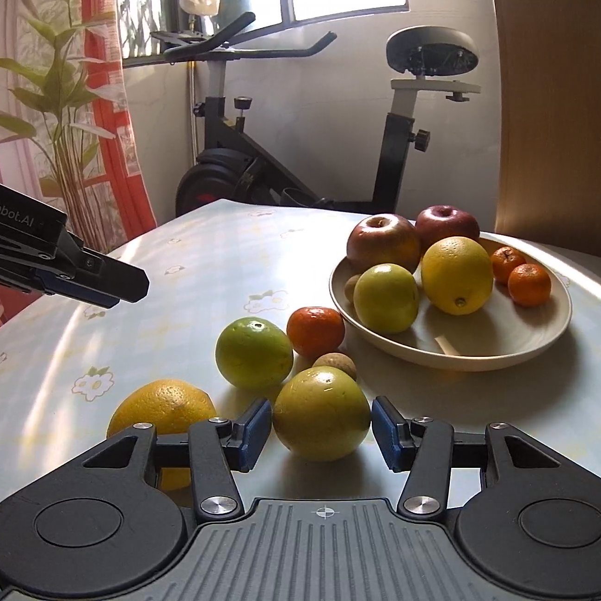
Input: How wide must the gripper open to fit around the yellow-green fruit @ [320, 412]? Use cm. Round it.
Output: Approximately 4 cm
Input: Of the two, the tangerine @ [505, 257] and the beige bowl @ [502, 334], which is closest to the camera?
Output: The beige bowl
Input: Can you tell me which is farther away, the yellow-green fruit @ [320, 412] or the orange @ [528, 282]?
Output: The orange
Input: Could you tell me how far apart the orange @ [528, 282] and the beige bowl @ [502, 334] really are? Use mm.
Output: Approximately 52 mm
